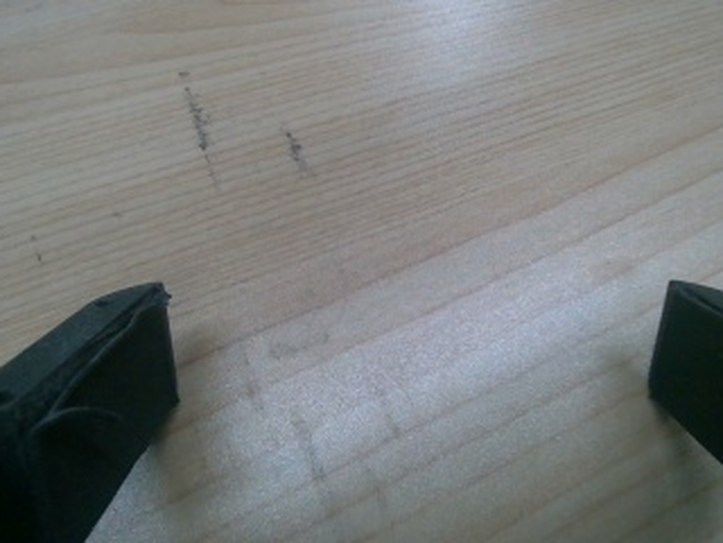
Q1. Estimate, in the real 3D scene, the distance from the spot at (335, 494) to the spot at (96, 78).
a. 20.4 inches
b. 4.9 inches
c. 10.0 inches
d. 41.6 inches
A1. b

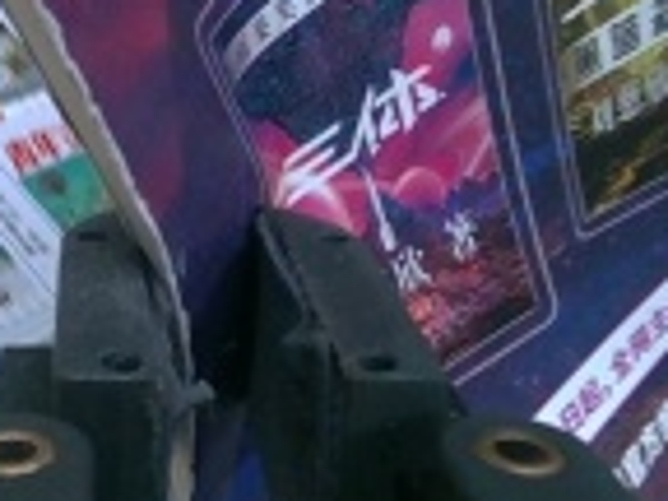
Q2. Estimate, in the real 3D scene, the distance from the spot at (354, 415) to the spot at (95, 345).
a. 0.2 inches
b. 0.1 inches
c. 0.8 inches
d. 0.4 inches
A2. c

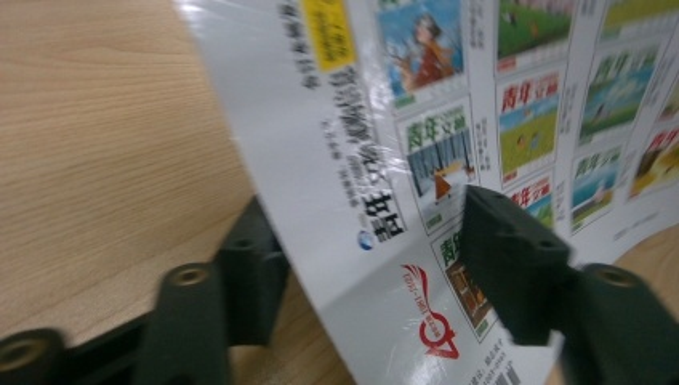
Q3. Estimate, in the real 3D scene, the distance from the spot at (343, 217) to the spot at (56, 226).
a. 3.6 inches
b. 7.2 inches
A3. a

